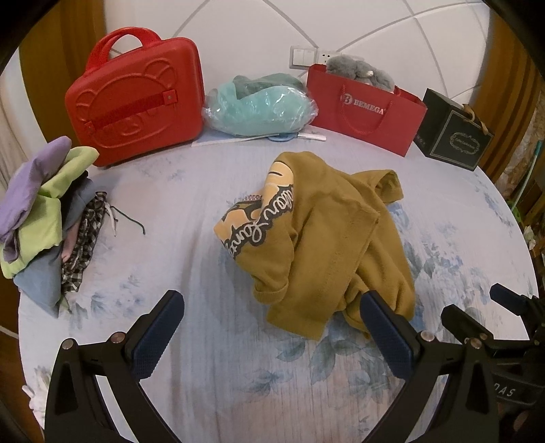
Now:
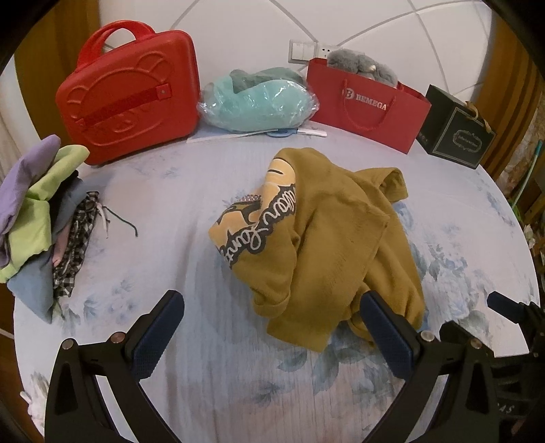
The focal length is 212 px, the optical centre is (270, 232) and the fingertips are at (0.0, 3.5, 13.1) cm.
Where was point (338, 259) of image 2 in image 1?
[332, 253]
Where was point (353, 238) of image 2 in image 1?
[346, 234]
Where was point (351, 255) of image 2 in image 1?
[344, 249]
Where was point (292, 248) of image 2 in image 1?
[290, 242]
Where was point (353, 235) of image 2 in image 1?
[346, 231]
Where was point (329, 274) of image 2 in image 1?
[324, 266]
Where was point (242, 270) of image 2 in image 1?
[244, 260]
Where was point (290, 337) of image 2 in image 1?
[289, 326]
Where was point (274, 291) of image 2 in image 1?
[273, 279]
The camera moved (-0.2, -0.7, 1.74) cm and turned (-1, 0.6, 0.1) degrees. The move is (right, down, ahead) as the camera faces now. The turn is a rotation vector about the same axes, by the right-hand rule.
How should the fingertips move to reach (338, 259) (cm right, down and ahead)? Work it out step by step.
In image 1: (332, 253)
Lens distortion: too large to triangulate
Depth ≈ 16.2 cm
Right of the camera ≈ 5.4 cm
Down from the camera ≈ 2.1 cm
From the fingertips = (right, down, depth) - fingertips = (5.4, 2.1, 16.2) - (0.0, 3.5, 13.1) = (5.4, -1.4, 3.1) cm
Would the fingertips close on that exact spot? no
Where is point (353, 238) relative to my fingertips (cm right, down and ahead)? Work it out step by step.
In image 1: (346, 234)
Lens distortion: small
Corrected for the turn = (346, 234) rotated by (1, -0.6, -0.1) degrees = (344, 230)
Disparity in x = 344 - 353 = -9 px, too small to triangulate
Depth ≈ 16.4 cm
Right of the camera ≈ 6.8 cm
Down from the camera ≈ 0.5 cm
From the fingertips = (right, down, depth) - fingertips = (6.8, 0.5, 16.4) - (0.0, 3.5, 13.1) = (6.8, -3.0, 3.3) cm
Would the fingertips close on that exact spot? no
